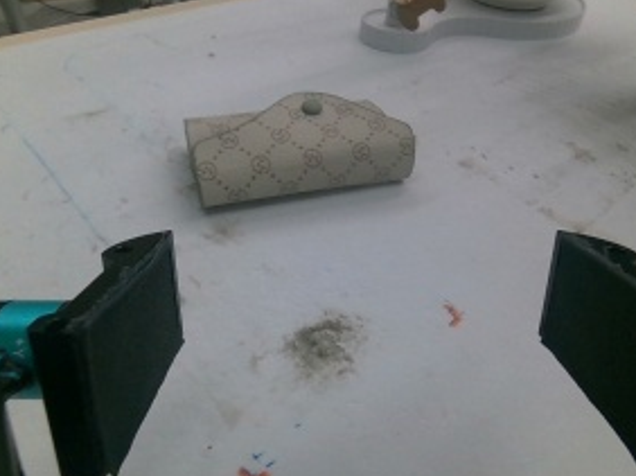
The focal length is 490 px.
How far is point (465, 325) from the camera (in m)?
0.194
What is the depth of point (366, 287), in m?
0.206
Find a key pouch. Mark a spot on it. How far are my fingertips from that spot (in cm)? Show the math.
Where the fingertips would meet: pixel (359, 287), depth ≈ 11.4 cm
Key pouch: pixel (301, 147), depth ≈ 22.9 cm
Forward = object depth − fingertip depth = 22.9 − 11.4 = 11.5 cm
Right of the fingertips ≈ -1.8 cm
Down from the fingertips ≈ -5.8 cm
Straight-line distance = √(forward² + right² + down²) = √(11.5² + (-1.8)² + (-5.8)²) = 13.0 cm
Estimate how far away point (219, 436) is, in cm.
15.6
